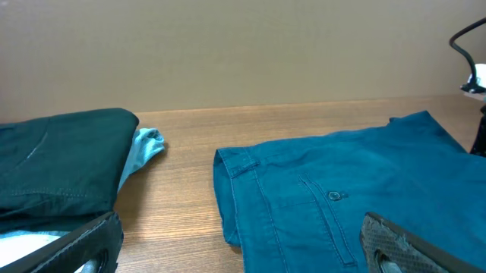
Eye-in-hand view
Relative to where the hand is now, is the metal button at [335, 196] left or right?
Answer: Right
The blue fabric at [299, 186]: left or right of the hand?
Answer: Right
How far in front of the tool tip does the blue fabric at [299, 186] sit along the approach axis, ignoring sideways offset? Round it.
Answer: 18 centimetres
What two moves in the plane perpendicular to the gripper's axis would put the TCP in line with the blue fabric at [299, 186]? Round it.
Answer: Right 7 centimetres; down 12 centimetres
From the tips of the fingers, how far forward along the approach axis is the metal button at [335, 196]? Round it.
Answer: 15 centimetres
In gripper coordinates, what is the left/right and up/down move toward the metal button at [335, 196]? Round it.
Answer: Right 10 centimetres; down 11 centimetres
